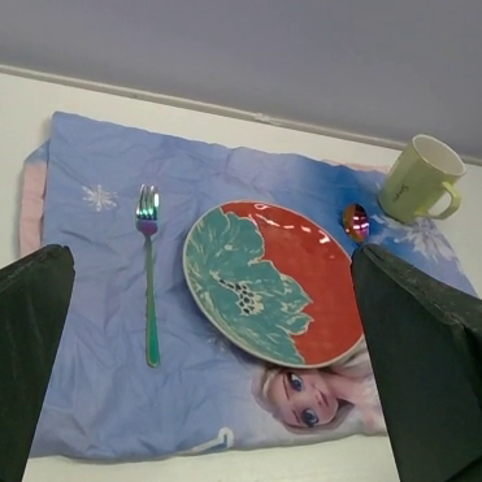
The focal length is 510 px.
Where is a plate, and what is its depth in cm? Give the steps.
Pixel: (268, 274)
Edge pixels: (205, 214), (347, 355)
Size in the image = sqrt((347 - 205)^2 + (355 - 214)^2) = 200 px
Physical size: about 21.1 cm
Depth = focal length * physical size / size in the image = 510 * 21.1 / 200 = 53.8 cm
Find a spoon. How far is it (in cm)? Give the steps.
Pixel: (356, 225)
Edge pixels: (355, 203), (355, 241)
Size in the image = 241 - 203 = 38 px
Physical size: about 5.3 cm
Depth = focal length * physical size / size in the image = 510 * 5.3 / 38 = 71.1 cm
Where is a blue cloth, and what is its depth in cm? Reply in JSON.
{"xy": [112, 407], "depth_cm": 40.1}
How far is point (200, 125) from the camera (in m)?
0.737
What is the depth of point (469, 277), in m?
0.704
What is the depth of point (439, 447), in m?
0.090
